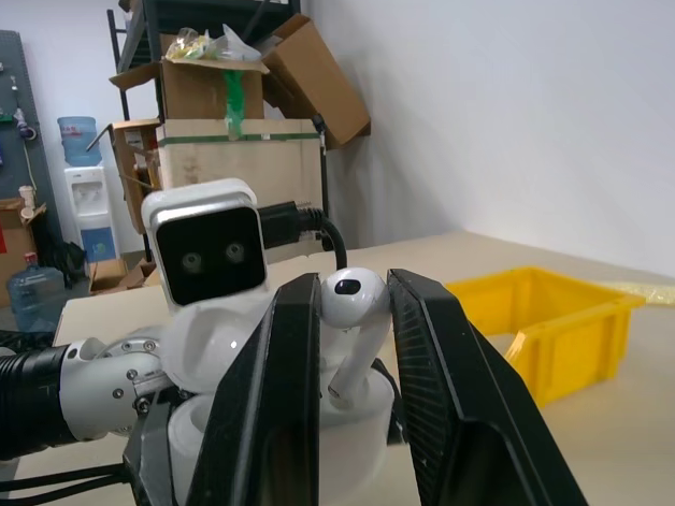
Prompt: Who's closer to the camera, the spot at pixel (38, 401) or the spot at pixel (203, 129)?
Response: The spot at pixel (38, 401).

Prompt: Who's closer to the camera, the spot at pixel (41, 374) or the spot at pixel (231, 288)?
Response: The spot at pixel (231, 288).

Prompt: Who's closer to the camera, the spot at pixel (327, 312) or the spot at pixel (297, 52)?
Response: The spot at pixel (327, 312).

